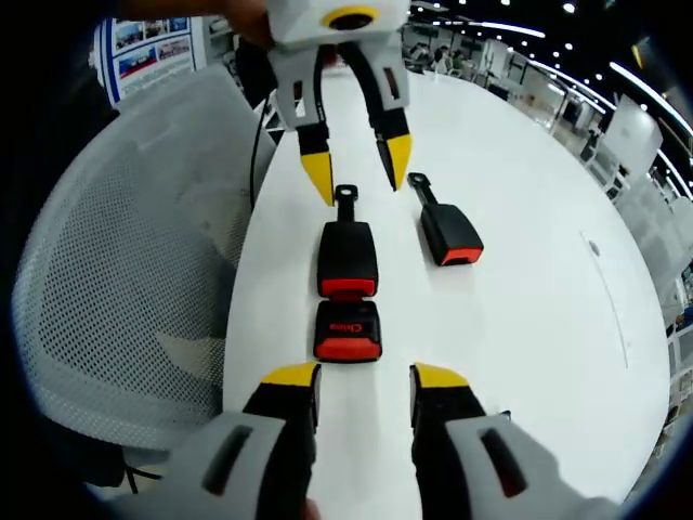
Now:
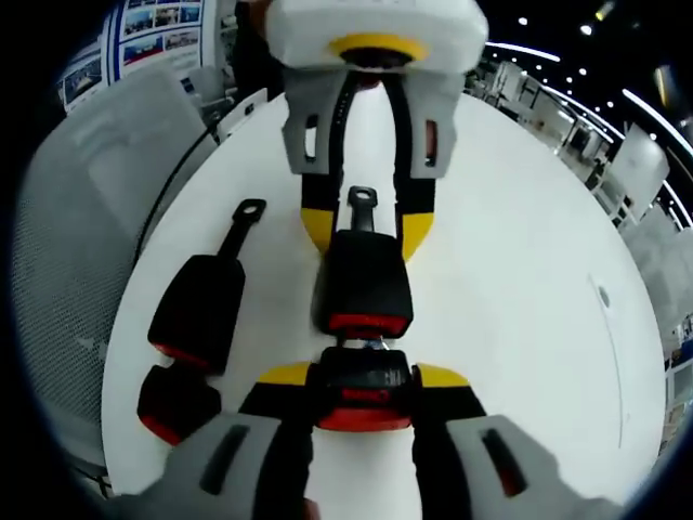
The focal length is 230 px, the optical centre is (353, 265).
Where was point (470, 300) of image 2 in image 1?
[501, 244]
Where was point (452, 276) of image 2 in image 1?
[488, 230]
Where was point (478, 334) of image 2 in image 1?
[510, 263]
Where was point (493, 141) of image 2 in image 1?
[494, 128]
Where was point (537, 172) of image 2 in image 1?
[533, 152]
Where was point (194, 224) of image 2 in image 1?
[298, 204]
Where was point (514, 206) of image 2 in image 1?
[518, 182]
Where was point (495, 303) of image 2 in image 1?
[516, 246]
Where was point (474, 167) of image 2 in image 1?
[485, 154]
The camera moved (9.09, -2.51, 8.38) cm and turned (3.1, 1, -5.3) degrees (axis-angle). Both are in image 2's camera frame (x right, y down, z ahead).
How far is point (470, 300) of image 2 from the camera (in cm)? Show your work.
Match in image 1: (501, 244)
Lens distortion: too large to triangulate
Depth by eye ≈ 17.1 cm
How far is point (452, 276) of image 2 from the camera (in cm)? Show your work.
Match in image 1: (488, 230)
Lens distortion: too large to triangulate
Depth by eye ≈ 18.3 cm
